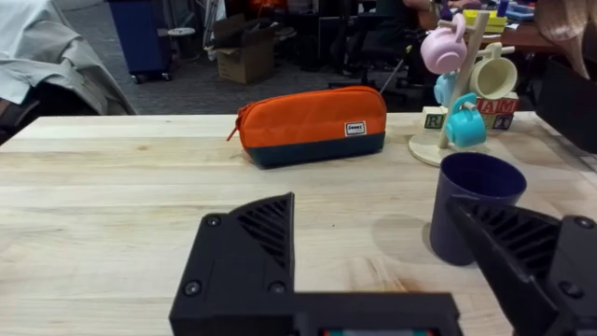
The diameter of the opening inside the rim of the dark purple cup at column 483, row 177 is 68 millimetres.
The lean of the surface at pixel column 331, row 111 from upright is 18°.
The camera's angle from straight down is 55°.
